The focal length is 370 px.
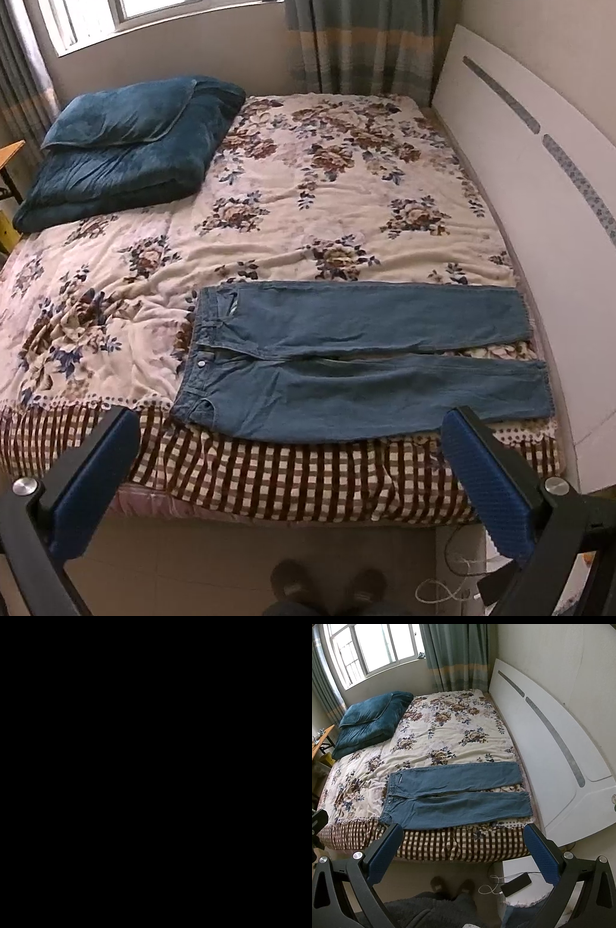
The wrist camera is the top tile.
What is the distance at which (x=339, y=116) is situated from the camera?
1.416m

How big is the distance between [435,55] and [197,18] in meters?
1.242

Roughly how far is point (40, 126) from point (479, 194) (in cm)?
247.4

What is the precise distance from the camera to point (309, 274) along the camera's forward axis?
0.943 metres

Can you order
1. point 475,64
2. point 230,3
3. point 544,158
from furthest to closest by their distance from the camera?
point 230,3, point 475,64, point 544,158

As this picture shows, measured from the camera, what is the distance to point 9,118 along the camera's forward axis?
153.3 centimetres

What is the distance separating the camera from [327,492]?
61.2cm

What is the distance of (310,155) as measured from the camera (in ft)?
4.118

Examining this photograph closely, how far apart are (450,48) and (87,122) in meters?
1.704

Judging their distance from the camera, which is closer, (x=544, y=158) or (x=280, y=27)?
(x=544, y=158)

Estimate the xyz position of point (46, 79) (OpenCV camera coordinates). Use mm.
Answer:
(-1568, -1394, 1457)

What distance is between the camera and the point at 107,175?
1.126 meters

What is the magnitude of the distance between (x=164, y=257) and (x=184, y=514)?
0.698 meters

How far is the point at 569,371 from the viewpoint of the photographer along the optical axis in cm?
72.2

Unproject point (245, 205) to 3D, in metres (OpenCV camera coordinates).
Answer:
(-0.198, -0.329, 1.122)

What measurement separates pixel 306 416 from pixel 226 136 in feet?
3.923

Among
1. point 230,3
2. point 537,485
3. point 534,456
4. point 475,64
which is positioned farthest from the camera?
point 230,3

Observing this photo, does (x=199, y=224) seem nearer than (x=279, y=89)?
Yes

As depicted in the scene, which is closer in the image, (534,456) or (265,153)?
(534,456)

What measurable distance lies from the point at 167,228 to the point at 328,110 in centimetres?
90.5

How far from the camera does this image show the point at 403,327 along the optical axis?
827mm

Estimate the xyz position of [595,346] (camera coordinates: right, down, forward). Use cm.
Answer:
(66.1, 9.1, 64.1)

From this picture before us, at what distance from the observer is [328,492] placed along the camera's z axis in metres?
0.612
